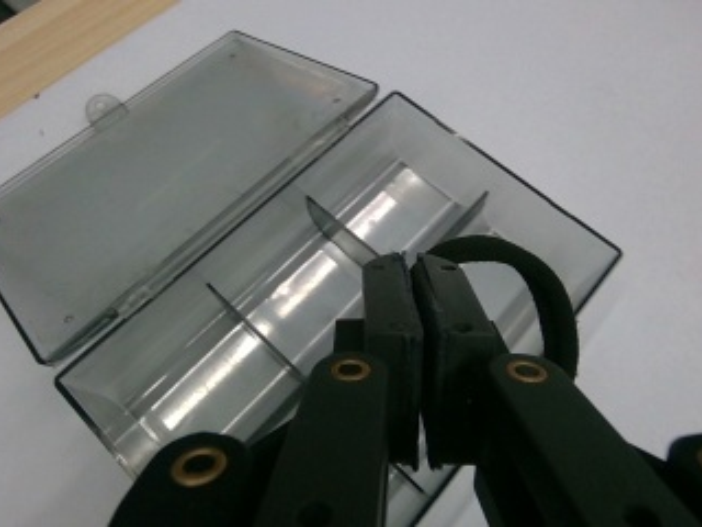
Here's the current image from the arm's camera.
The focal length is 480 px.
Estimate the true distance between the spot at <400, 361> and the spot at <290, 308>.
14.6 cm
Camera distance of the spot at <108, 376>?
19.2 cm
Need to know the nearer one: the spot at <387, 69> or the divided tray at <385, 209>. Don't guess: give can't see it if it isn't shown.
The divided tray at <385, 209>
